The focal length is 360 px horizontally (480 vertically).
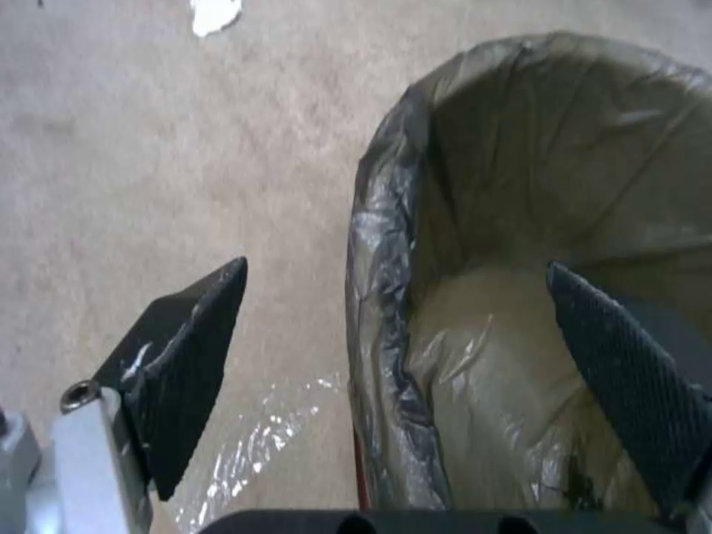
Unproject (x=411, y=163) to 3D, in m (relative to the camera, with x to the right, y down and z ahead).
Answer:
(0.025, -0.037, 0.162)

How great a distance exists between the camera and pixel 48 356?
374 millimetres

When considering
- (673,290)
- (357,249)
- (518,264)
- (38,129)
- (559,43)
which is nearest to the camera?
(357,249)

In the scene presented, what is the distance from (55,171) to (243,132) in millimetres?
239

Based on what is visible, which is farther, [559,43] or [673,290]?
[673,290]

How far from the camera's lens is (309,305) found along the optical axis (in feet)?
1.340

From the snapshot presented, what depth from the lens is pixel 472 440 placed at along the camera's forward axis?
0.359 meters

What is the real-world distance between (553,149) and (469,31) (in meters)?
0.432

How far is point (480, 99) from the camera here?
0.651ft

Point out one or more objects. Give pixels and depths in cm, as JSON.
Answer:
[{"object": "trash can", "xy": [460, 223], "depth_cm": 28.6}]

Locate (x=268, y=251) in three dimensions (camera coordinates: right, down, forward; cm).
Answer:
(-10.4, -2.0, 43.1)

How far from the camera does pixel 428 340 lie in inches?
14.95

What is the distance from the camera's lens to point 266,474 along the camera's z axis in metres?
0.335

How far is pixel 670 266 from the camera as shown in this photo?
0.795 ft

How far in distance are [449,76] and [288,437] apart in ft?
0.913

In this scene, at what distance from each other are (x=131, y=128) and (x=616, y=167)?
549 mm

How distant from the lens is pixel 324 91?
530 mm

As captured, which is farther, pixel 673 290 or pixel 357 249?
pixel 673 290
